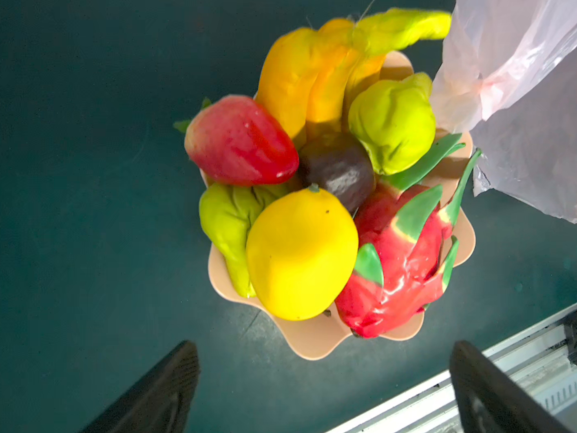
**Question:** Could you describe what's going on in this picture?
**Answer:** A peach-coloured tray with a wavy edge holds a pile of shiny, artificial-looking fruit in yellow, green, red and dark brown. It sits on a dark green surface, with a crumpled translucent plastic bag at the upper right and a white metallic edge at the lower right. Two dark, blurry gripper fingertips poke in from the bottom.

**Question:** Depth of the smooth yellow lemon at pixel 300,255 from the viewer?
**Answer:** ~0.154 metres

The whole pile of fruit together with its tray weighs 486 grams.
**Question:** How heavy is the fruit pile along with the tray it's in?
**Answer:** The fruit and tray together weigh 486 grams.

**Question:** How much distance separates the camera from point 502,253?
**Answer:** ~0.320 metres

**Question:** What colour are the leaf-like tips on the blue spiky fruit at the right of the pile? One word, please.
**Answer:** Green, though the fruit itself is red.

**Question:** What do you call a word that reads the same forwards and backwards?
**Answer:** A palindrome

